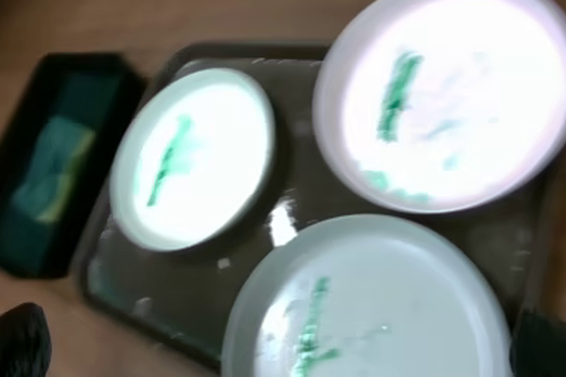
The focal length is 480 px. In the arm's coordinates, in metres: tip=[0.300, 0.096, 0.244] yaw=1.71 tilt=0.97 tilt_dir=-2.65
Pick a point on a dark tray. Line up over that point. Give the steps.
Dark tray: pixel (168, 293)
Where the gripper would land: (460, 367)
Offset right in the image ≈ -0.242 m
Offset up in the image ≈ 0.064 m
Image right, in the arm's axes = (cos(yaw), sin(yaw)) = (cos(1.71), sin(1.71)) = (-0.139, 0.990)
Image up, in the arm's axes = (-sin(yaw), cos(yaw)) = (-0.990, -0.139)
Move = offset right * image right + offset up * image up = -0.242 * (-0.139, 0.990) + 0.064 * (-0.990, -0.139) = (-0.030, -0.248) m
Target = tip + move = (0.300, 0.096) + (-0.030, -0.248) = (0.270, -0.152) m
Length of the move = sqrt((-0.030)^2 + (-0.248)^2) = 0.250 m
Already lined up (within 0.02 m)? 0.250 >= 0.02, so no
